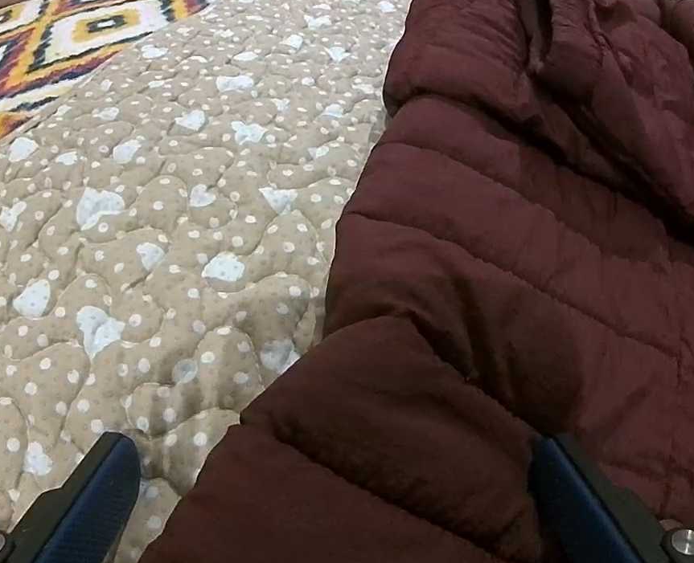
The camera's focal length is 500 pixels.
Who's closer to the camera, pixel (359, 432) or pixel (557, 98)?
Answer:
Pixel (359, 432)
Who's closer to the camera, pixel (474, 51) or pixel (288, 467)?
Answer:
Pixel (288, 467)
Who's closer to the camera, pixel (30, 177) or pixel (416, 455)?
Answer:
Pixel (416, 455)
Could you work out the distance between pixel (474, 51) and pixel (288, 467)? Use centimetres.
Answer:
15.8 cm
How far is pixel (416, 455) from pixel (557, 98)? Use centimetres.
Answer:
13.4 cm
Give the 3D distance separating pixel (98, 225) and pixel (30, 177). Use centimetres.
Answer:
4.4 cm
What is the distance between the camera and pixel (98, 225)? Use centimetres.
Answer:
14.5 cm
